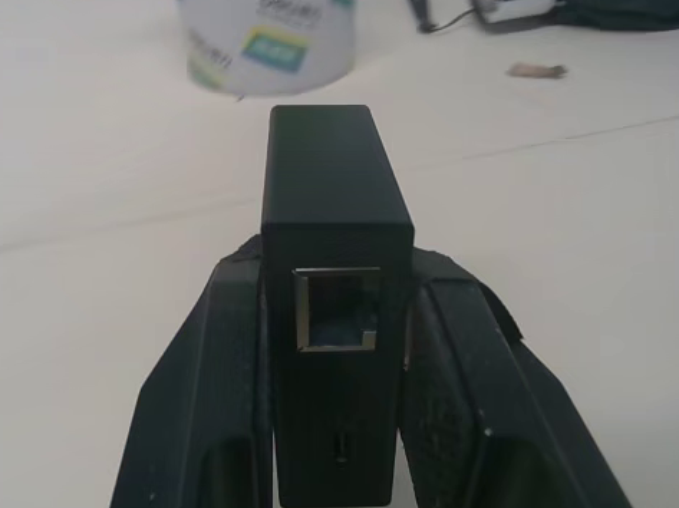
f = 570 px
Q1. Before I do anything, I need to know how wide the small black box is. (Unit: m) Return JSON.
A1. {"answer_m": 0.019}

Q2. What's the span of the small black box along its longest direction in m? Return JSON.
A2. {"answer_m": 0.071}

